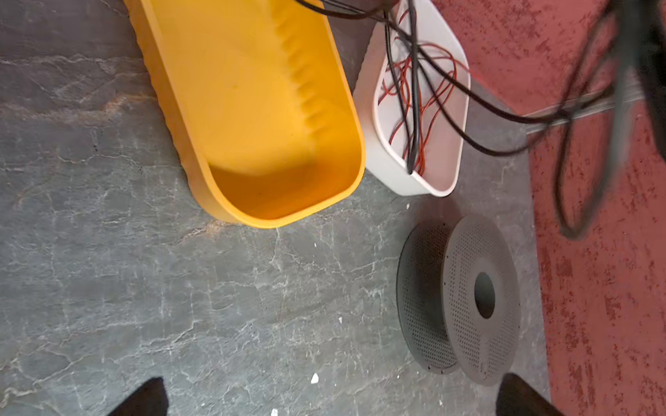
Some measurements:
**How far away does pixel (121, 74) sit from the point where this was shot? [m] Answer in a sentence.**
The depth of pixel (121, 74) is 0.257 meters.

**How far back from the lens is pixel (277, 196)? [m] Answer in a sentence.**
From the lens, pixel (277, 196) is about 0.320 meters away.

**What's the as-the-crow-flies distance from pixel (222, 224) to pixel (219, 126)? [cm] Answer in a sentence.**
A straight line from pixel (222, 224) to pixel (219, 126) would be 8.3 centimeters long.

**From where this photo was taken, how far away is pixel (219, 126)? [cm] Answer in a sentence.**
The camera is separated from pixel (219, 126) by 30.0 centimeters.

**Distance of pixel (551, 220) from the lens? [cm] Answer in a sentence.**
Along the camera's viewing axis, pixel (551, 220) is 79.1 centimeters out.

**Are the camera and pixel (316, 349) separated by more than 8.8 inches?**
Yes

